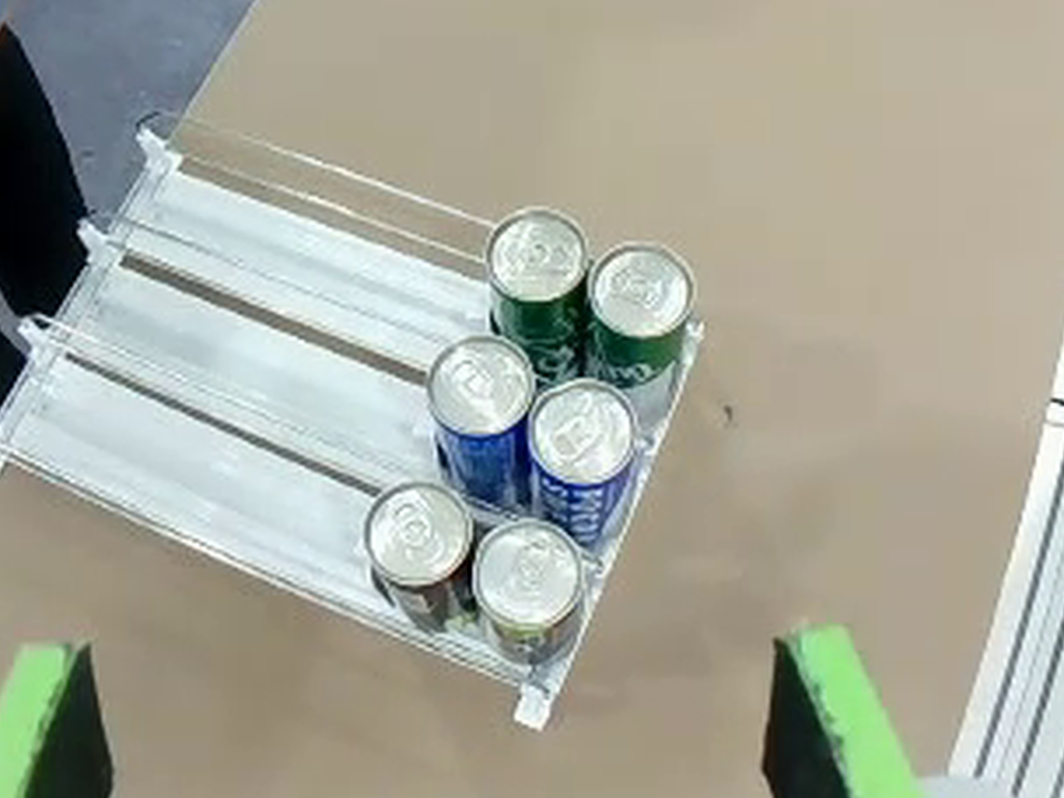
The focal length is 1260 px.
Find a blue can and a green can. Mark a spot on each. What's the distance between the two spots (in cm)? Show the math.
Blue can: pixel (484, 379), depth ≈ 59.0 cm
Green can: pixel (540, 250), depth ≈ 62.0 cm
Offset across the image ≈ 6.8 cm
Depth offset = 62.0 - 59.0 = 3.0 cm
Straight-line distance = √(offset across the image² + depth offset²) = √(6.8² + 3.0²) = 7.4 cm
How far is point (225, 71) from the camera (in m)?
0.861
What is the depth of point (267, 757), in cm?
65.2
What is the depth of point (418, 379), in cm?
74.4
